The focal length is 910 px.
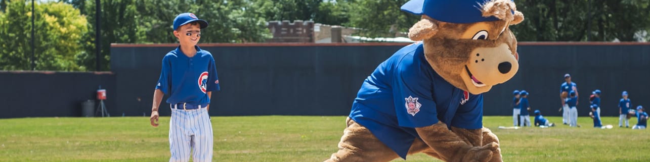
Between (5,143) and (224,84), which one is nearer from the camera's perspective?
(5,143)

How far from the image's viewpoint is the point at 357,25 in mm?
59029

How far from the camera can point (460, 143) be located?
497 cm

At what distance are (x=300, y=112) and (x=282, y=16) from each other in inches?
1584

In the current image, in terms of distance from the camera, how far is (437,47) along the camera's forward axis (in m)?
4.97

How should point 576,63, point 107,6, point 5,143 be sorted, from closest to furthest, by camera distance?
1. point 5,143
2. point 576,63
3. point 107,6

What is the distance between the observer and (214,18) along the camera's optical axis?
5874 cm

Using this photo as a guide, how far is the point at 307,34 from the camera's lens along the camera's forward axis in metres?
51.6

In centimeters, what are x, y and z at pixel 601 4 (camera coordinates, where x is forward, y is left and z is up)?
(4919, -1479, 411)

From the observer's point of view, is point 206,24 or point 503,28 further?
point 206,24

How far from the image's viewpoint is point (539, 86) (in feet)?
109

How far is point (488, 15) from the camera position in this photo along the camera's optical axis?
483 cm

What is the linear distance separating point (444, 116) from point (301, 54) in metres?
29.0

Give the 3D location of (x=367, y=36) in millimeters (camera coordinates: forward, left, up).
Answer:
(57021, -2675, 2804)

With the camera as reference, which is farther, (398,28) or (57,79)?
(398,28)

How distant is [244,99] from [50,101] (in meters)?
7.18

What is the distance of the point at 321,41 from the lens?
54.5 m

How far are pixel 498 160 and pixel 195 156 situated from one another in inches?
104

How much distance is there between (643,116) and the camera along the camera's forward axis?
74.8 ft

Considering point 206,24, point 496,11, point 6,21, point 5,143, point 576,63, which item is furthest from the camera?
point 6,21

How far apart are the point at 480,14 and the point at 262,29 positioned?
57.4 metres

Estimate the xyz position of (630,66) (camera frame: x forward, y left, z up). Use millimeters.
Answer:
(33020, -10976, 523)

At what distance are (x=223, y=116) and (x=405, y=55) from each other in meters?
28.4
